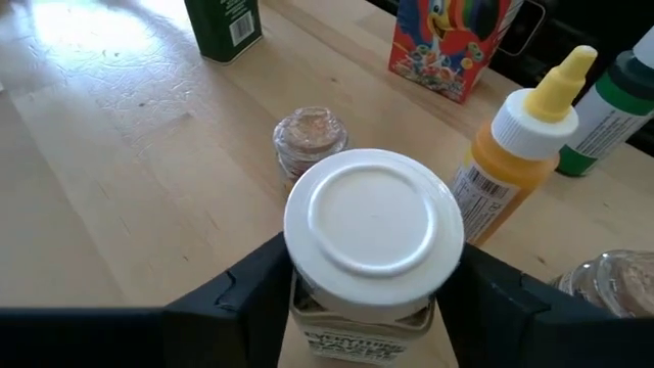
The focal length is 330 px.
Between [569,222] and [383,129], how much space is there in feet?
0.45

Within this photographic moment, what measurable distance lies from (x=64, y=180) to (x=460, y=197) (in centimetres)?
24.2

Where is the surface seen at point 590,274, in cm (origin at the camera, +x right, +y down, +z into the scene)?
(11.3, 3.8, 14.2)

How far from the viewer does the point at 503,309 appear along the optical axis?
66 mm

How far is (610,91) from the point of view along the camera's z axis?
0.602ft

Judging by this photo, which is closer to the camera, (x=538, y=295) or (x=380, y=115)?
(x=538, y=295)

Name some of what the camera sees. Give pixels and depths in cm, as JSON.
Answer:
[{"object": "red cereal box", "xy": [456, 41], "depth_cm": 23.5}, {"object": "dark green can", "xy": [226, 25], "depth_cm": 26.7}, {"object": "small cork-topped jar", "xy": [310, 138], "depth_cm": 16.5}, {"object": "yellow squeeze bottle", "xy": [521, 148], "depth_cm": 12.7}]

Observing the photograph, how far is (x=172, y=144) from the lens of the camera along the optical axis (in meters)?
0.23

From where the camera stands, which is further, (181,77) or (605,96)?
(181,77)

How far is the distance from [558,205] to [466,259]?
0.18m

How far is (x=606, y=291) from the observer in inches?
5.19

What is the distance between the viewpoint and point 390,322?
8.3 centimetres

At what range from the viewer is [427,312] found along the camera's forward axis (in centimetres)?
8.7

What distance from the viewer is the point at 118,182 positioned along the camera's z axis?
213mm

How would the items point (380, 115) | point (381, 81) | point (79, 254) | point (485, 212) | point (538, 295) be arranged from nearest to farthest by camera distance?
point (538, 295), point (485, 212), point (79, 254), point (380, 115), point (381, 81)

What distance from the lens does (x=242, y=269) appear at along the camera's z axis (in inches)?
2.96

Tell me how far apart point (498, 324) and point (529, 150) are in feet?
0.27

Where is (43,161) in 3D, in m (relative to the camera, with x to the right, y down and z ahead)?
(-0.193, -0.018, 0.221)
